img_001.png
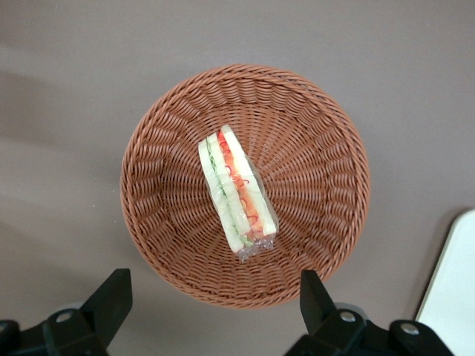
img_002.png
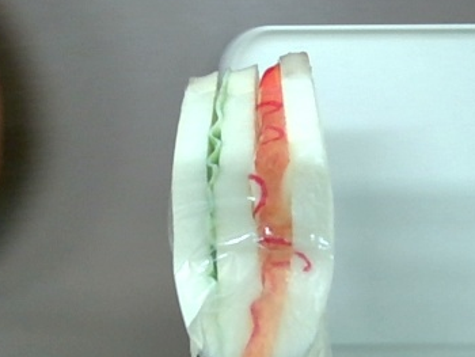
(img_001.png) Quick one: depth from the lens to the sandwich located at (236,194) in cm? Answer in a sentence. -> Its depth is about 28.8 centimetres.
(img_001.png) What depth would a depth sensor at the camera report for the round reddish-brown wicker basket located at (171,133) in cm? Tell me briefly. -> Roughly 35.3 centimetres from the viewpoint.
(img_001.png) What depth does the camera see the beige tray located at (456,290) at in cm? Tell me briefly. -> 41.3 centimetres.
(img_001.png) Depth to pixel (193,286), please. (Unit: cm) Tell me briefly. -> About 36.0 centimetres.
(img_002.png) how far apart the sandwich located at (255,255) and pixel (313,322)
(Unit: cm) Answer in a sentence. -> I'd say 2.3 centimetres.
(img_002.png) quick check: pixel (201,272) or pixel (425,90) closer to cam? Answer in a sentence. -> Pixel (201,272) is closer to the camera.
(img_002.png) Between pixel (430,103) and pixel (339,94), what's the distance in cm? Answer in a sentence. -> The distance is about 6.7 centimetres.
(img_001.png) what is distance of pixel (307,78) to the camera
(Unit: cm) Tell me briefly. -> Close to 36.4 centimetres.
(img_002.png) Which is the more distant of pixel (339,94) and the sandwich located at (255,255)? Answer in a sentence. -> That would be pixel (339,94).
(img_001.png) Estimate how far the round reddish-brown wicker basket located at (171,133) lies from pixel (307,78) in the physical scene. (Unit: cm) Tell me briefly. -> 18.5 centimetres or so.
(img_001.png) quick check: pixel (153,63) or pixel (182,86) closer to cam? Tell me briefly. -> Pixel (182,86).
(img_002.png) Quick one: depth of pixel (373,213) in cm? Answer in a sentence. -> Its depth is about 39.0 centimetres.
